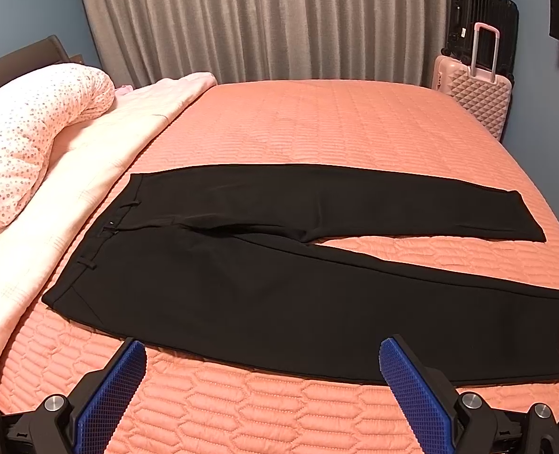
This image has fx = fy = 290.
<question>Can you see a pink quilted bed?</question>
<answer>Yes</answer>
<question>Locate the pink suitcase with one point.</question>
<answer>x=475, y=92</answer>
